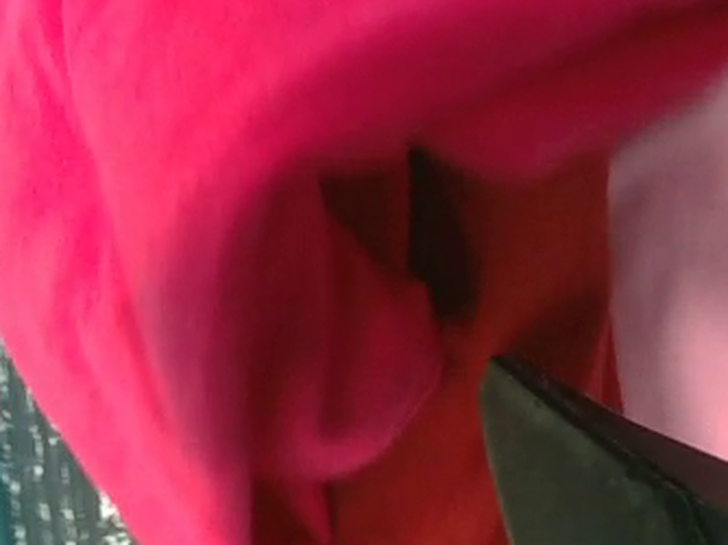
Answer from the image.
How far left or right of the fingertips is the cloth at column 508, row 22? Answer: The arm's lateral step to align the jaws with the cloth at column 508, row 22 is 3.0 cm to the right.
